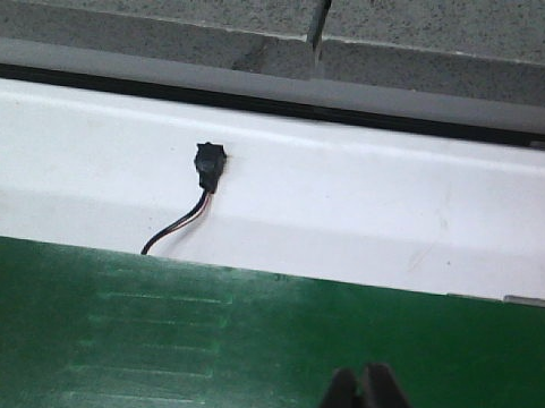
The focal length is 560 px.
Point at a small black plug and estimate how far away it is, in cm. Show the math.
Location: (209, 161)
Endpoints: (195, 165), (222, 170)
Apparent size = sqrt((222 - 195)**2 + (170 - 165)**2) = 27 px
Physical size ~ 2.0 cm
Depth = focal length * physical size / apparent size = 560 * 2.0 / 27 = 41.5 cm
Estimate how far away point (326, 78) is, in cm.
41.4
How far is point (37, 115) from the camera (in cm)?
47.5
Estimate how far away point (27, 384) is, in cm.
30.4
